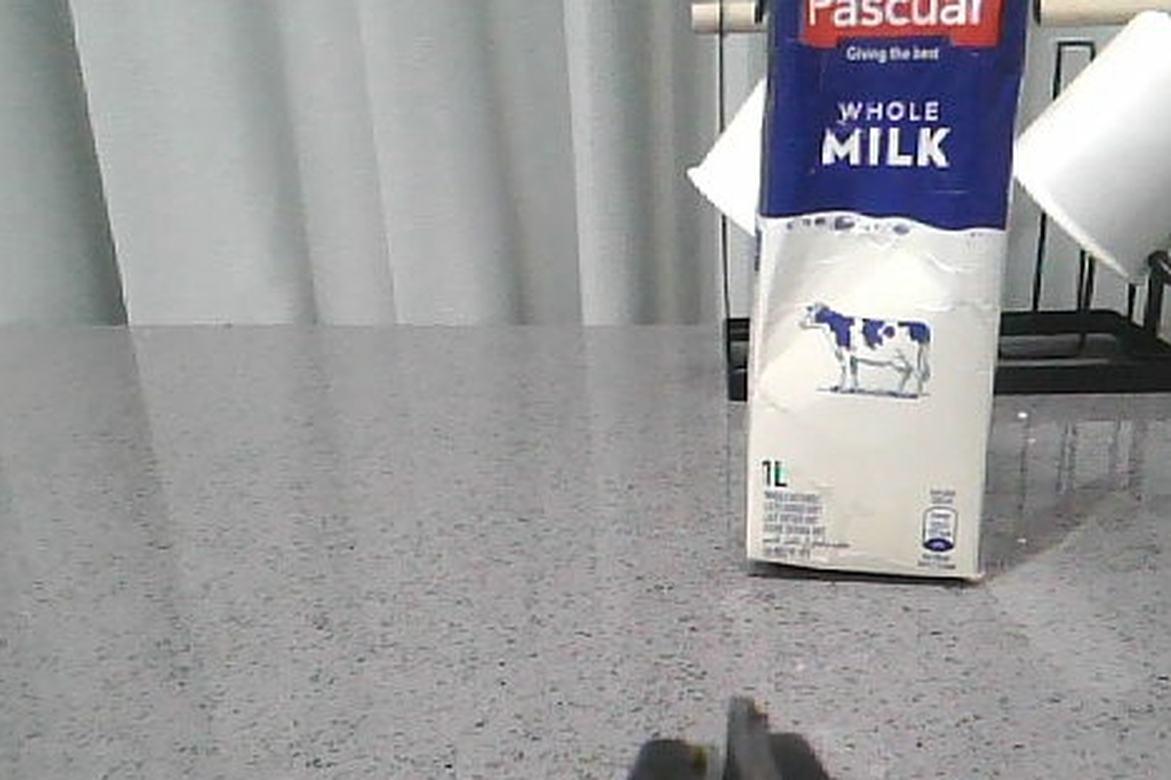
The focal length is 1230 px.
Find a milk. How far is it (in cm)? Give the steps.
Location: (878, 307)
Edges: (756, 268), (1000, 289)
Span in the image = √((1000 - 756)² + (289 - 268)²) = 245 px
Real span ≈ 7.1 cm
Distance from the camera = focal length · real span / span in the image = 1230 · 7.1 / 245 = 35.6 cm
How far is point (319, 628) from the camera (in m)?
0.37
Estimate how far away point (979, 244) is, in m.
0.35
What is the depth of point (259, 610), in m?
0.38
